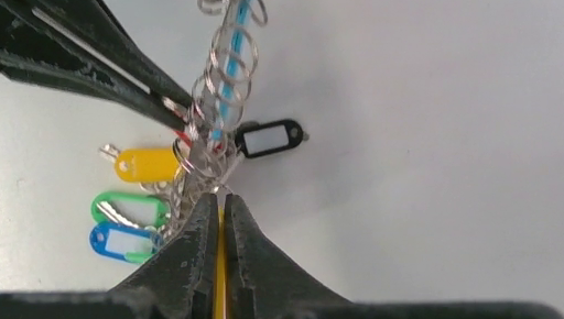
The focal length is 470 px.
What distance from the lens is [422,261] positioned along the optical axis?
1.136 feet

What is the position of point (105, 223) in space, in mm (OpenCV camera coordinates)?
(-115, 42, 298)

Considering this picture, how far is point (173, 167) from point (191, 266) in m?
0.217

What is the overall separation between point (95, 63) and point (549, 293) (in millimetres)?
356

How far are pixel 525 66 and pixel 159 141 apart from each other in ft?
0.947

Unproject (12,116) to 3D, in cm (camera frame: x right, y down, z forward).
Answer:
(-18.0, -2.9, 29.6)

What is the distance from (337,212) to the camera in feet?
1.108

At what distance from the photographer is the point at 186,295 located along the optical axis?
0.240ft

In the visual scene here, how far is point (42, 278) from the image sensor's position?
287 mm

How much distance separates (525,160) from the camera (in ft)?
1.236

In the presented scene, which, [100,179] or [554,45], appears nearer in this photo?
[100,179]

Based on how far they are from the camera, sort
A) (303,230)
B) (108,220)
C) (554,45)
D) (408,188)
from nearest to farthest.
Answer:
(108,220)
(303,230)
(408,188)
(554,45)

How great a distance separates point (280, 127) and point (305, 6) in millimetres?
97

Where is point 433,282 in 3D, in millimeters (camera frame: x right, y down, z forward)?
(104, 85, 346)

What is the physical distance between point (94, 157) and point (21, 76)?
134 millimetres

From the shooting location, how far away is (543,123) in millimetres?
385

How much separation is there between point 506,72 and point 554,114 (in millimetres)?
50

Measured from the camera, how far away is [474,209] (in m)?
0.361

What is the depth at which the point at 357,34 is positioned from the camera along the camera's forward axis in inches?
14.25

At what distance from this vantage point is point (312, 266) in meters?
0.328

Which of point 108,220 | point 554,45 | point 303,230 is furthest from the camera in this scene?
point 554,45

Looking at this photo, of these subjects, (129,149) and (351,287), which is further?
(351,287)
